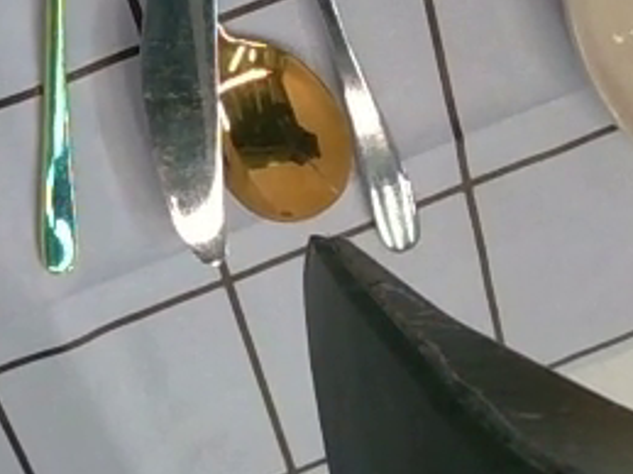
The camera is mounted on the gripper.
Prompt: What's the distance from my viewpoint to point x=179, y=1, in meters? A rough figure will do.
Response: 0.28m

Prompt: What's the spatial distance between point x=575, y=221 and point x=575, y=23, in meters? A rough figure will do.
Response: 0.07m

Prompt: Which is at a greater distance from the camera, point x=575, y=221 or point x=406, y=397?
Response: point x=575, y=221

